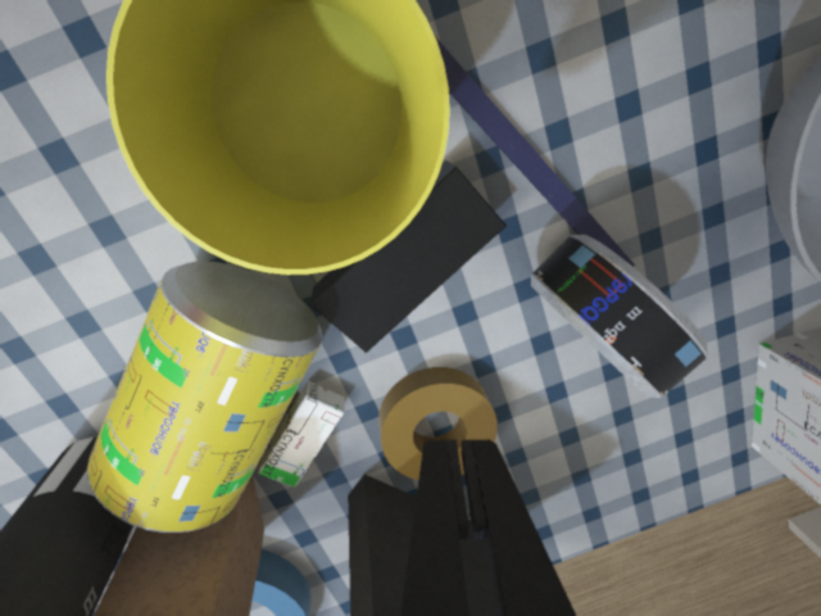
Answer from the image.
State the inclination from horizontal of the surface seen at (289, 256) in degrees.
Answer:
~90 deg.
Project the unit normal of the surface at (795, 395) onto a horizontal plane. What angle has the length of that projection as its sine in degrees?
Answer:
~90 deg.
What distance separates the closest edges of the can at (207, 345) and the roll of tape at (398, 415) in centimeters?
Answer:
~5.8 centimetres.
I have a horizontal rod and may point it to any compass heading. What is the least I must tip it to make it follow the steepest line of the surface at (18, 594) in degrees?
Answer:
~90 deg.
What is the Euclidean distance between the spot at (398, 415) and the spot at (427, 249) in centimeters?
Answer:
~10.0 centimetres.
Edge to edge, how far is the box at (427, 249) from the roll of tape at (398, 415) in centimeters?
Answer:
~3.8 centimetres.
